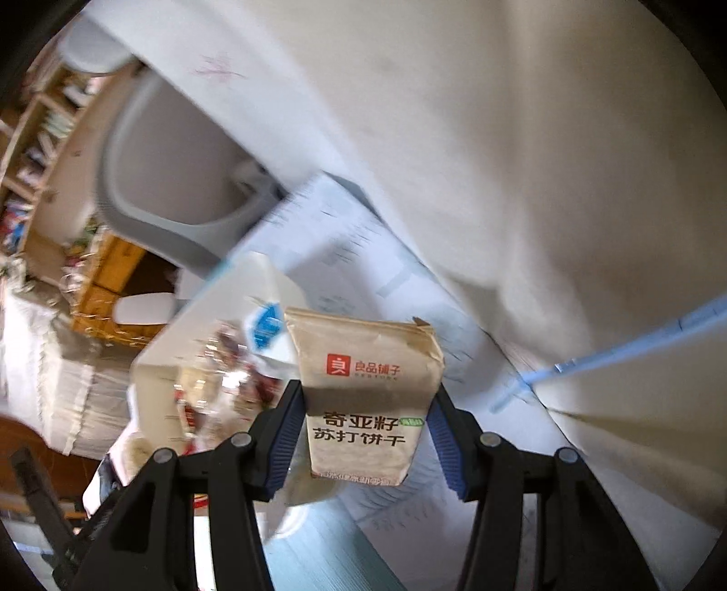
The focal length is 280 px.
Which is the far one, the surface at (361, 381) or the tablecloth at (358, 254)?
the tablecloth at (358, 254)

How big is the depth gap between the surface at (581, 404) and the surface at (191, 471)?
8 cm

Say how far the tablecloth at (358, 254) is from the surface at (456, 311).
13 cm

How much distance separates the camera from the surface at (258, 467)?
7 cm

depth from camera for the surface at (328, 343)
10 cm

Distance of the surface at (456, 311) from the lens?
26 cm

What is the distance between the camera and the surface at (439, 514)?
21 cm

